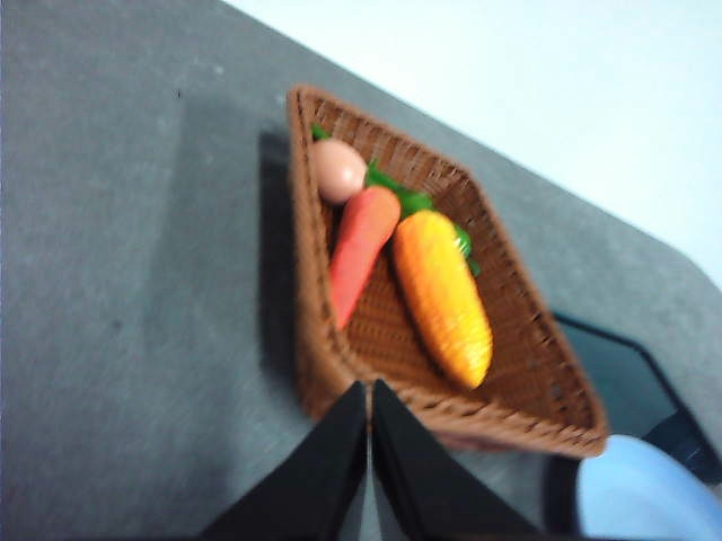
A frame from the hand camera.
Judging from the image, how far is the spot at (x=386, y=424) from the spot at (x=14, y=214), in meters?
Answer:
A straight line from the spot at (x=386, y=424) to the spot at (x=14, y=214) would be 0.249 meters long.
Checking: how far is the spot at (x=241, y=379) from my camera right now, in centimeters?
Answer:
The estimated depth of the spot at (x=241, y=379) from the camera is 26.4 centimeters.
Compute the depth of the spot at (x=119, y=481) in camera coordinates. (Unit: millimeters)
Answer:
From where the picture was taken, the spot at (x=119, y=481) is about 200 millimeters away.
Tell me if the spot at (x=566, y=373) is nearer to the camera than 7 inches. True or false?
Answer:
false
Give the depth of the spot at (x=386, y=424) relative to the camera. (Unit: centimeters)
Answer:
From the lens, the spot at (x=386, y=424) is about 9.7 centimeters away.
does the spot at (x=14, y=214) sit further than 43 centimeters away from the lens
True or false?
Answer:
false
